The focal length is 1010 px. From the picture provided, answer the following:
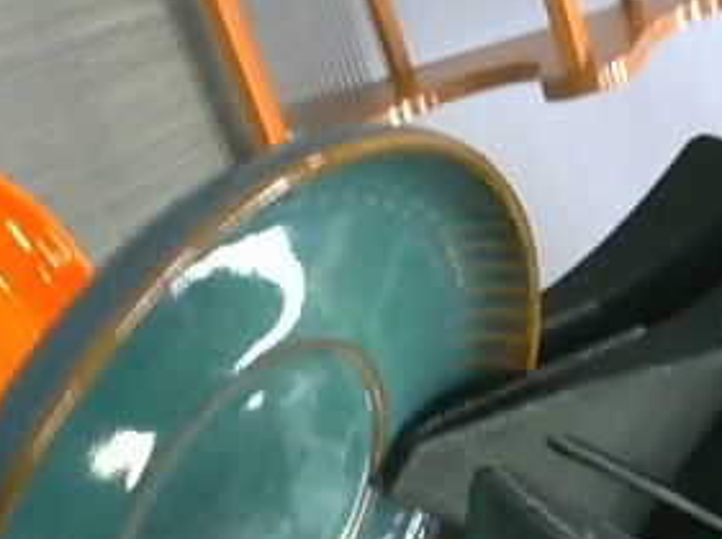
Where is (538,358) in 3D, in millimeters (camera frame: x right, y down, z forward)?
(38, 20, 225)

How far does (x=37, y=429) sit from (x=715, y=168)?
191mm

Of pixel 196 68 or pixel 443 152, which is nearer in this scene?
pixel 443 152

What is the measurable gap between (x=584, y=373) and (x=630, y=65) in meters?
0.295

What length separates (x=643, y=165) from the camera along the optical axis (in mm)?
679

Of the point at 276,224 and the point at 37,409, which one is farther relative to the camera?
the point at 276,224

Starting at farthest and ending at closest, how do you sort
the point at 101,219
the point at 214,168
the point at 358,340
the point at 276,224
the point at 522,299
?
the point at 214,168 > the point at 101,219 > the point at 522,299 > the point at 358,340 > the point at 276,224

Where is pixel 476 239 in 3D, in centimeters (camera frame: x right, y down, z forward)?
(1.9, -0.5, 17.7)

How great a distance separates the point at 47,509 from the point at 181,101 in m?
0.351

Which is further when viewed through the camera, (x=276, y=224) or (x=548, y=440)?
(x=548, y=440)

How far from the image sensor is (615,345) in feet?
0.709

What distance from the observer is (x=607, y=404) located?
0.208m

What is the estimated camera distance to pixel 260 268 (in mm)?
141

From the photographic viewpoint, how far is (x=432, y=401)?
197mm

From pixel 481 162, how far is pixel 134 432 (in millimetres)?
69

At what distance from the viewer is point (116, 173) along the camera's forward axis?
0.409 meters

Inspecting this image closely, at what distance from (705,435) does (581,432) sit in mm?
35

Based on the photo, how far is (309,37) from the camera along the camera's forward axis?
0.569 meters

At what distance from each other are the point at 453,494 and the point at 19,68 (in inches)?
10.00

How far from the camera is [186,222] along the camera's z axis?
11.7 centimetres

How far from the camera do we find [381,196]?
0.503ft

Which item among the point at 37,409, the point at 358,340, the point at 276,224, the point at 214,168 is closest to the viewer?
the point at 37,409

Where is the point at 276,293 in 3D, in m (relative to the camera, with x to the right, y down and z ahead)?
(-0.013, 0.004, 0.147)
